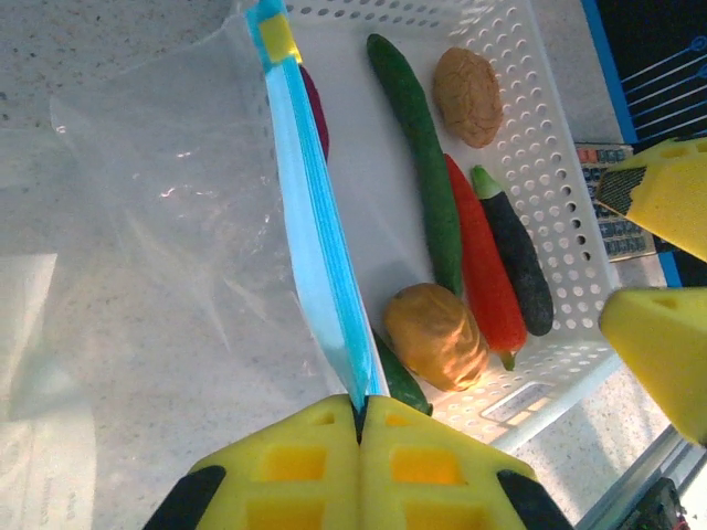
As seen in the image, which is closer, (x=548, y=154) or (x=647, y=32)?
(x=548, y=154)

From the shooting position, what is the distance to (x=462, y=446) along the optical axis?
0.069 meters

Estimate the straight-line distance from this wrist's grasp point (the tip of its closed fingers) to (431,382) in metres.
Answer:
0.220

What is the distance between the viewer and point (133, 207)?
0.823 ft

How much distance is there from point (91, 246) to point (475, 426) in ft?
0.859

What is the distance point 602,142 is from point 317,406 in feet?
1.999

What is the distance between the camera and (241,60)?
0.296 metres

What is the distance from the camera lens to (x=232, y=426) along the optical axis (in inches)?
10.22

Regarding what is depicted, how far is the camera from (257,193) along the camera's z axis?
293 mm

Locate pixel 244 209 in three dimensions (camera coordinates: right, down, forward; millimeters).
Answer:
(-72, -37, 286)

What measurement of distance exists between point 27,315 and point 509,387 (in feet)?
1.059

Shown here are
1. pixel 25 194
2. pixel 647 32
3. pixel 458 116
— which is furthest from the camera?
pixel 647 32

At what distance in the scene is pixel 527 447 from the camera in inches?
15.35

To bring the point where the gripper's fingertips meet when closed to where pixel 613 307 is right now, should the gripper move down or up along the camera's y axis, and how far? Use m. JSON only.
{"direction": "up", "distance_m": 0.022}

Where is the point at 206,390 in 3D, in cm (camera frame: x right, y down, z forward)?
(-8.8, 7.5, 25.5)

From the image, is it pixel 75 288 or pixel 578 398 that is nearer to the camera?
pixel 75 288

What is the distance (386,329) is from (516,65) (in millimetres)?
262

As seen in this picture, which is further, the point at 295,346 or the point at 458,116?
the point at 458,116

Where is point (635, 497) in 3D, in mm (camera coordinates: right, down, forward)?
(307, 254, 463)

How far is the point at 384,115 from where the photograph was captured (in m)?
0.360

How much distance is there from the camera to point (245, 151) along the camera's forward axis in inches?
11.55

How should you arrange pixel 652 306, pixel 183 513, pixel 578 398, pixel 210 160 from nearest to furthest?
pixel 183 513, pixel 652 306, pixel 210 160, pixel 578 398

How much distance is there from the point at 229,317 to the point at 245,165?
0.339ft

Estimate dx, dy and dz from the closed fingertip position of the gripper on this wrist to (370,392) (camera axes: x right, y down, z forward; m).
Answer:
(0.002, -0.008, -0.005)

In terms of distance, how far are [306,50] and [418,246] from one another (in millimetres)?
177

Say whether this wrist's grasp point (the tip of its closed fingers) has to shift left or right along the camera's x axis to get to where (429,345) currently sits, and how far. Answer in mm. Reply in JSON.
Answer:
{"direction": "right", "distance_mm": 49}

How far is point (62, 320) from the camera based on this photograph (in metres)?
0.224
